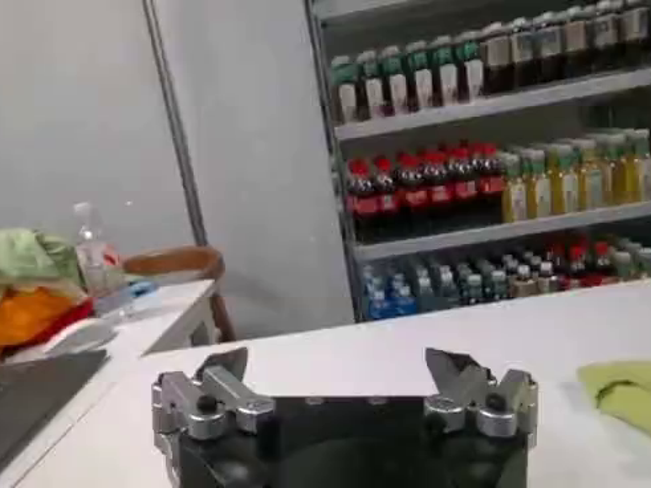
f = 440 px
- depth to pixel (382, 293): 54.2 in
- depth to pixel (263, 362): 21.0 in
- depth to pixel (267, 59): 69.0 in
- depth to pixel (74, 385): 21.3 in
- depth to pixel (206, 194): 74.0 in
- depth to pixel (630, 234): 56.7 in
